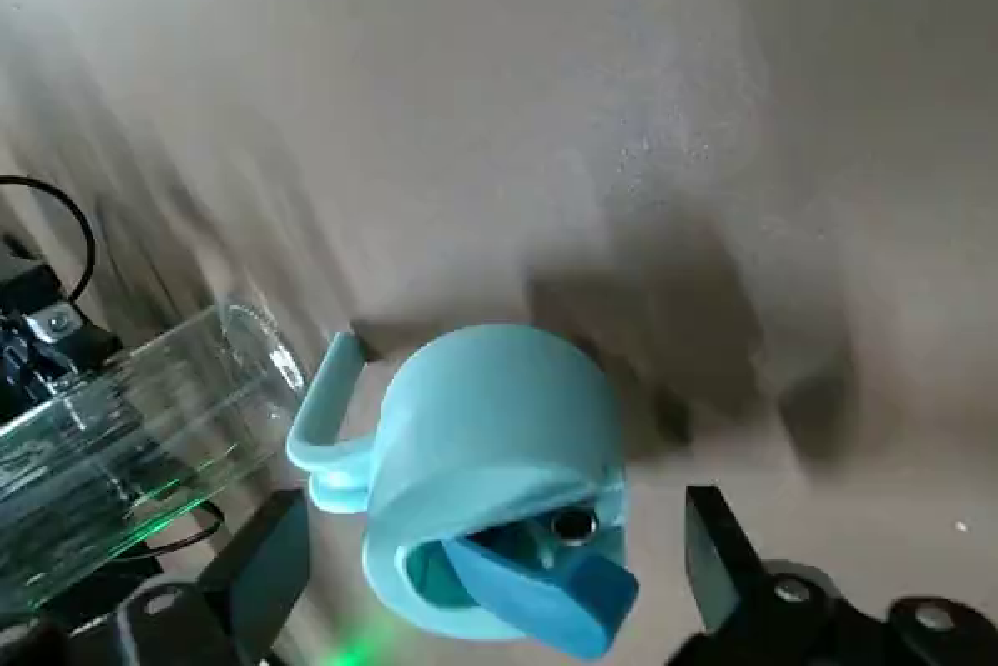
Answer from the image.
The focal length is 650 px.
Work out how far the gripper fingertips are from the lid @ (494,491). Around 27mm.
